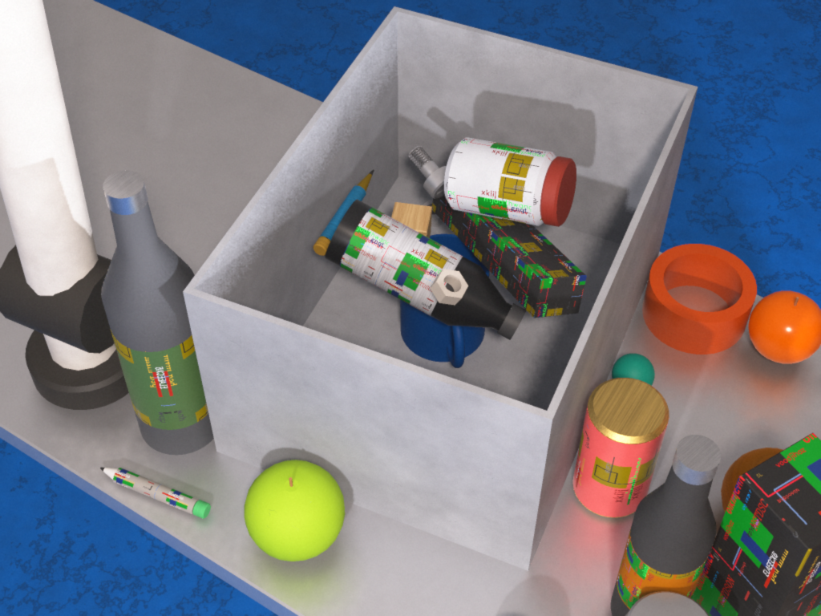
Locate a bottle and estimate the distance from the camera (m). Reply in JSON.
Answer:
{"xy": [417, 269], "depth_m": 1.035}

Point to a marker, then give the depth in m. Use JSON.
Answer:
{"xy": [159, 492], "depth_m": 1.054}

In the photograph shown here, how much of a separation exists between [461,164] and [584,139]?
0.578 ft

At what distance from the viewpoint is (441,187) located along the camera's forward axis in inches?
44.12

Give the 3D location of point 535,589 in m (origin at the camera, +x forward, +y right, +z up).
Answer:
(1.009, 0.104, -0.235)

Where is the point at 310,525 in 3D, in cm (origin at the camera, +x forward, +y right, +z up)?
(97.5, -8.0, -17.6)

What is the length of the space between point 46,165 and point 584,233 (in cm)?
57.3

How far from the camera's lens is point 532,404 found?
112.9cm

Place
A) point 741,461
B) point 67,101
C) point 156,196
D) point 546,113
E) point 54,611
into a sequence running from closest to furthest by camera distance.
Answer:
point 741,461 → point 546,113 → point 156,196 → point 67,101 → point 54,611

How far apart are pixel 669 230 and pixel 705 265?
105.8 centimetres

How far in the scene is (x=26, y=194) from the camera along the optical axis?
3.129 feet

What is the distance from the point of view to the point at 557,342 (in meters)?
1.178

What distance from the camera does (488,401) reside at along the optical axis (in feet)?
2.850

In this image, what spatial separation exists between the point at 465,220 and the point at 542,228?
0.179 meters

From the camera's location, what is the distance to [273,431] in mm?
1028

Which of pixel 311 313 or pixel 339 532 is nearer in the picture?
pixel 339 532

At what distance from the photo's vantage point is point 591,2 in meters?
2.702

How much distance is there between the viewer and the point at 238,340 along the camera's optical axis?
947 mm
